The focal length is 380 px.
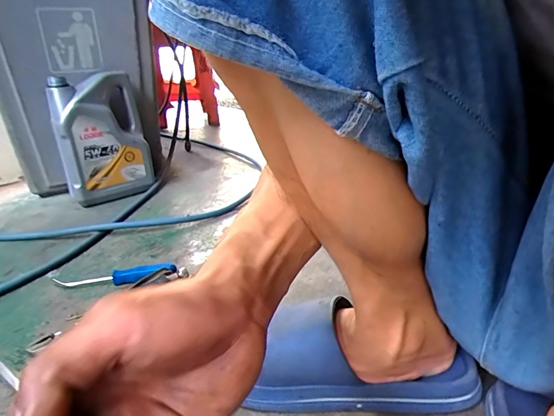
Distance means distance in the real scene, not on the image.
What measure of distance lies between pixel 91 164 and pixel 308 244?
30.47 inches

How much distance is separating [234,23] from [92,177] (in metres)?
0.880

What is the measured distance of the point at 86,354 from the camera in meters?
0.163

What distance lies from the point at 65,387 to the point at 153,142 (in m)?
0.983

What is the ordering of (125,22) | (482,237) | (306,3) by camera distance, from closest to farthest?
(306,3), (482,237), (125,22)

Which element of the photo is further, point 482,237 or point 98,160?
point 98,160

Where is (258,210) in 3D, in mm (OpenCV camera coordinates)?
(-14, 2, 296)

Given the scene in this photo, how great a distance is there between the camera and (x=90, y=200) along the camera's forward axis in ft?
3.042

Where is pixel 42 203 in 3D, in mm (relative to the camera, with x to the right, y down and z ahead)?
(-578, -12, 948)

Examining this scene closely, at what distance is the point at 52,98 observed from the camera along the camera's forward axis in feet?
2.745

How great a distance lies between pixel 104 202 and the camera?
941 millimetres

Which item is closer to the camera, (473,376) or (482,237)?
(482,237)

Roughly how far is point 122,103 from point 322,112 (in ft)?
2.915

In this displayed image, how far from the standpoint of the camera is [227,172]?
1.168m

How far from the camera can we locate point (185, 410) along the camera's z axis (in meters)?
0.194

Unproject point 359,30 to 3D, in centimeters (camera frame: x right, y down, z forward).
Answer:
(3.4, -7.3, 15.9)

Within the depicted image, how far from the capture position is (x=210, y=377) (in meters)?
0.199

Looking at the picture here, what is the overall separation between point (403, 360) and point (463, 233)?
0.568ft

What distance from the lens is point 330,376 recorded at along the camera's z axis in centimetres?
39.3

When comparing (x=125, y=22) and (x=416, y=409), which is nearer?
(x=416, y=409)

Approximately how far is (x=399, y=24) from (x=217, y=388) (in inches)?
7.40

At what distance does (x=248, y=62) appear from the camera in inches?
6.26

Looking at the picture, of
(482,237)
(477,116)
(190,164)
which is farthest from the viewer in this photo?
(190,164)
